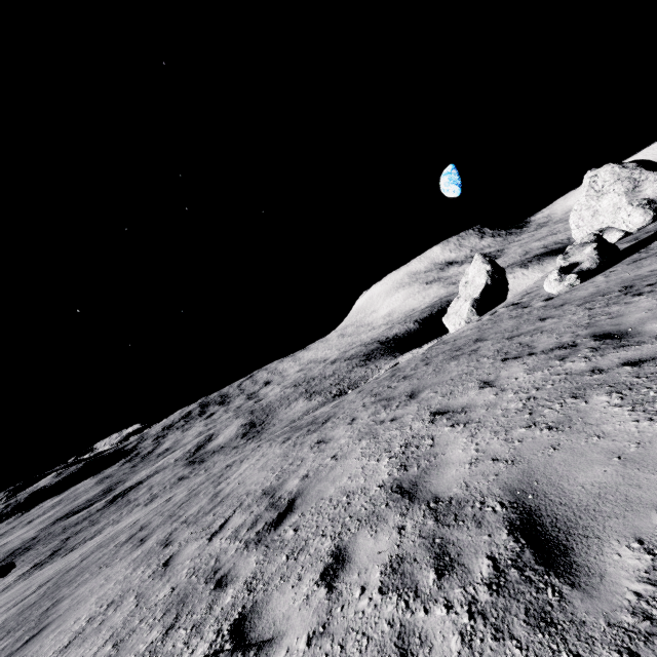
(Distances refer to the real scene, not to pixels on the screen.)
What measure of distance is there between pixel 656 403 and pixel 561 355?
253 cm

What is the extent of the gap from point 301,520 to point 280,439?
8.95 metres

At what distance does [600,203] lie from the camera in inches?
961

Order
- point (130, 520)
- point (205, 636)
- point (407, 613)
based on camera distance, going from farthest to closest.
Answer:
point (130, 520) → point (205, 636) → point (407, 613)

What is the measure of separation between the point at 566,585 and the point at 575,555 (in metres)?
0.22

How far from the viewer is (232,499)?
8219 millimetres

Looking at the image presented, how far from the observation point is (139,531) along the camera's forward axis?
1099cm

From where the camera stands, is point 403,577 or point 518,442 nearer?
point 403,577

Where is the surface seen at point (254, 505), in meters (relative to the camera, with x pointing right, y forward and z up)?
(-1.53, 6.74, -3.63)

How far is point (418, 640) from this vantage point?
207 cm

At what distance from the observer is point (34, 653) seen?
540 centimetres

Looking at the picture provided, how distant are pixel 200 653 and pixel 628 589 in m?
3.57

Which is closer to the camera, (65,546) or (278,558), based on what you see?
(278,558)

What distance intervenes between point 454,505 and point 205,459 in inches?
3285

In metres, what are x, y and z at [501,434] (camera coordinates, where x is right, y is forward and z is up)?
(2.07, 3.92, -1.27)

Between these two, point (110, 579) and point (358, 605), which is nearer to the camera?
point (358, 605)

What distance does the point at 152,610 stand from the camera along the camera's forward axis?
4582mm

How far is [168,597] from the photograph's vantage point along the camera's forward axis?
4684mm

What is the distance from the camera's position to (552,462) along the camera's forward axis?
2.96 m

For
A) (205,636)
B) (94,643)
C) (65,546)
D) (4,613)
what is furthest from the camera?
(65,546)

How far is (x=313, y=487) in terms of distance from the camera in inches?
229

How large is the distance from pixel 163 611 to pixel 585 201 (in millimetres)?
32808

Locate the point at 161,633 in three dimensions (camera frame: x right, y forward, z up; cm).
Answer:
(-196, 385, -358)
